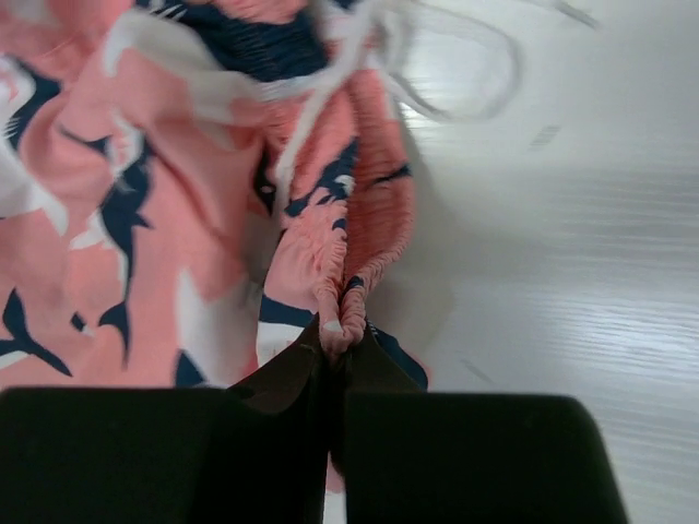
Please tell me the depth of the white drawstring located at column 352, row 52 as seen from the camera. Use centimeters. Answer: 14.6
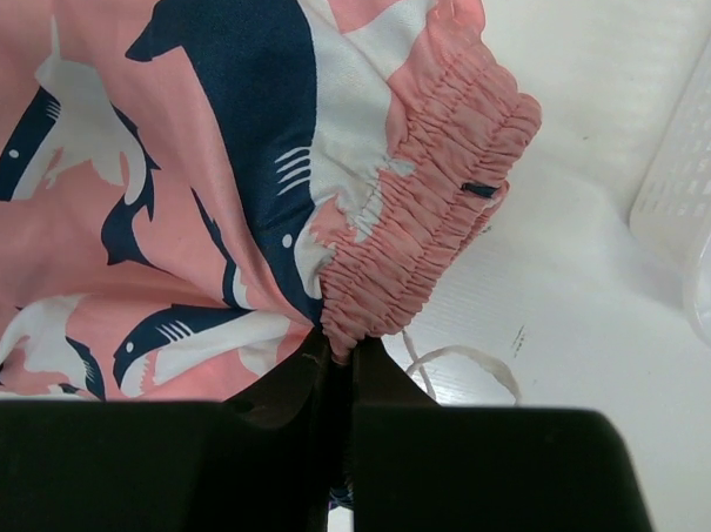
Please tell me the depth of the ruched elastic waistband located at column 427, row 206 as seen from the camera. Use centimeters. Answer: 11.6
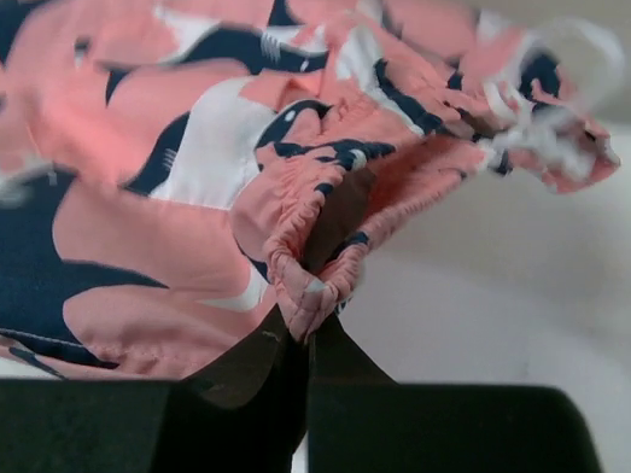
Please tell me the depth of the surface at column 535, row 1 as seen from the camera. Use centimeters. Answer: 44.9
